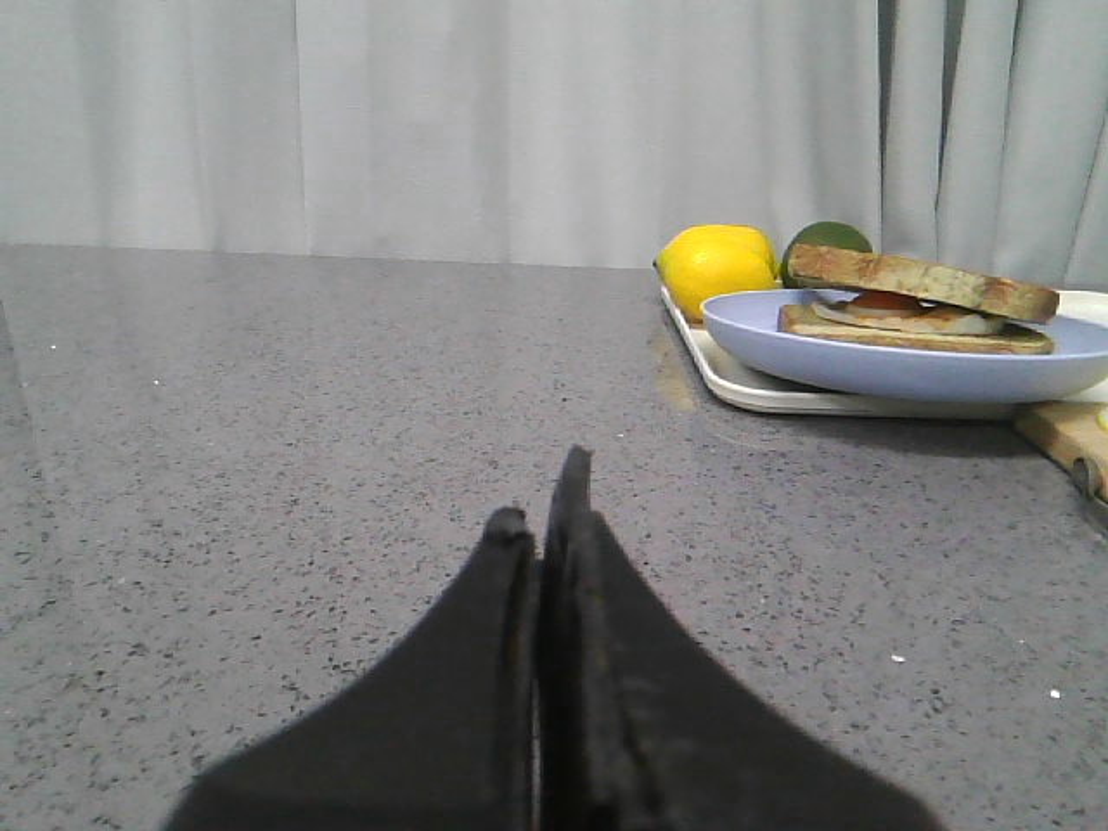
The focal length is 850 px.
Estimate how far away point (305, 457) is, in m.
0.38
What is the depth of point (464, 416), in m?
0.43
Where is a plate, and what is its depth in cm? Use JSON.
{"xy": [1025, 373], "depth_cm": 39.0}
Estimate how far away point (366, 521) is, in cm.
33.0
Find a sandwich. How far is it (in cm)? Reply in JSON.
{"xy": [913, 303], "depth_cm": 47.6}
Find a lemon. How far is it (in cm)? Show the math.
Pixel: (710, 260)
Opposite edges: (667, 287), (767, 241)
Span in the image = sqrt((767 - 667)^2 + (287 - 241)^2) = 110 px
True span ≈ 8.3 cm
Depth = focal length * true span / span in the image = 850 * 8.3 / 110 = 64.1 cm
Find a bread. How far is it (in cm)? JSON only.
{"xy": [821, 267], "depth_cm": 47.2}
